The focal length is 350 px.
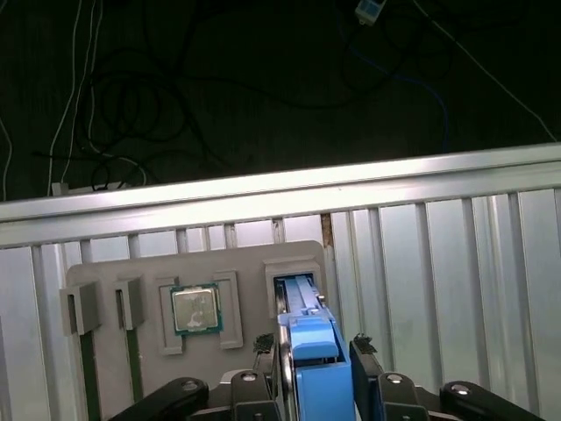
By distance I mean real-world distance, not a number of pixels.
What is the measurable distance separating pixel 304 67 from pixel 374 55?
232 mm

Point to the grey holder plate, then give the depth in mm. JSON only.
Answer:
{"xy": [254, 263], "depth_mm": 278}

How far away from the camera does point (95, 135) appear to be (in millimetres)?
1112

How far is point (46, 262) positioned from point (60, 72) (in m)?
1.10

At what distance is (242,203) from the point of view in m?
0.28

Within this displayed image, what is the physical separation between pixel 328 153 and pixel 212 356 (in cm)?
91.9

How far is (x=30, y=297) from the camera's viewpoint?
27.9 cm

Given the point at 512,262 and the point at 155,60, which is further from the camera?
the point at 155,60

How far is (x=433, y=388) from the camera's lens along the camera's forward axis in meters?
0.29

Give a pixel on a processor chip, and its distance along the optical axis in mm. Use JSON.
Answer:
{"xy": [195, 309], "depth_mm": 264}

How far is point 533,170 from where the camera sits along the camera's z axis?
11.40 inches

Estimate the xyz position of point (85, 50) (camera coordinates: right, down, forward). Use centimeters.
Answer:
(-63.0, -53.1, 110.7)

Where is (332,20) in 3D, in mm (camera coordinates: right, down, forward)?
(168, -624, 1107)

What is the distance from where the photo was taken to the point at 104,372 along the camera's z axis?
273 millimetres

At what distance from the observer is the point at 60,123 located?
1.11m

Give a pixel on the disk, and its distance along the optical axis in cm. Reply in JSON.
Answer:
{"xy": [311, 351], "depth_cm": 12.8}

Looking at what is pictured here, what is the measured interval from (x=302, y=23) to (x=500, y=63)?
66.3 centimetres

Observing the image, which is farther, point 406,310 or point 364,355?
point 406,310

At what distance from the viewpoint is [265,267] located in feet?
0.91

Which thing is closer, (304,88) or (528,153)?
(528,153)
